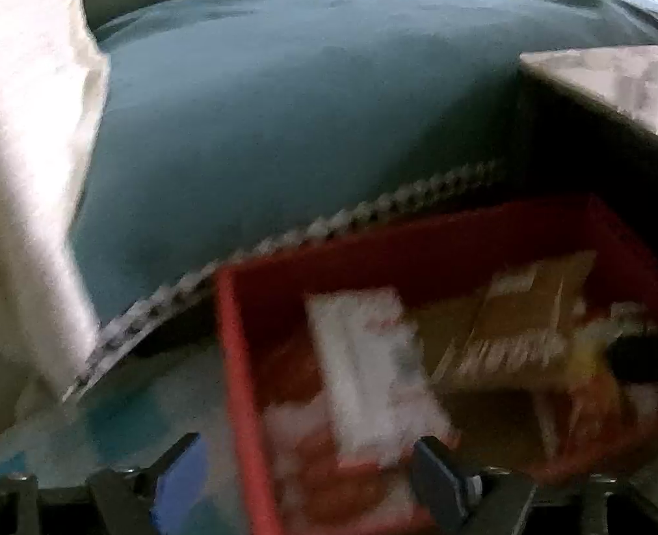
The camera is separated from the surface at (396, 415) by 23.5 cm.
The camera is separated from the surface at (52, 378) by 23.2 cm.
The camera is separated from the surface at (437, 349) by 31.6 cm.
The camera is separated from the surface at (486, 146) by 36.6 cm.
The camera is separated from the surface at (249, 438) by 21.4 cm.
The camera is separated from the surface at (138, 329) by 28.3 cm.
